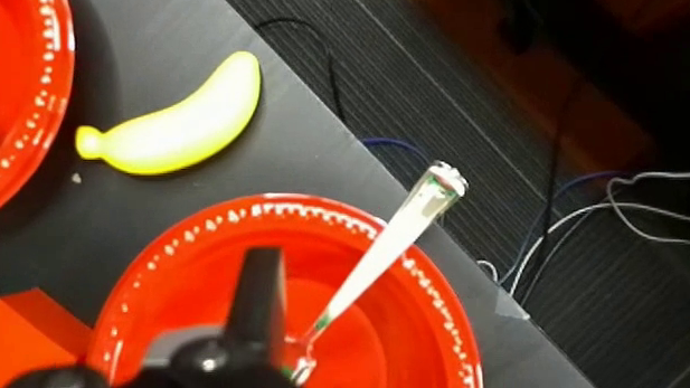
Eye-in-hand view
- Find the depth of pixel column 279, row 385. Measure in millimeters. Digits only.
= 107
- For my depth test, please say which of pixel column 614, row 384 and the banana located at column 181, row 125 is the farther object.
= pixel column 614, row 384
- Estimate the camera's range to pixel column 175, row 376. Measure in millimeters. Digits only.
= 112
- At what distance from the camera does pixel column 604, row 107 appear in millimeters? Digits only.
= 1180
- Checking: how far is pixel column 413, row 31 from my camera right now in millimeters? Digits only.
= 1198
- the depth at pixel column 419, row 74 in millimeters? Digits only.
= 1196
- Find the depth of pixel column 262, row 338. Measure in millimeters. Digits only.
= 125
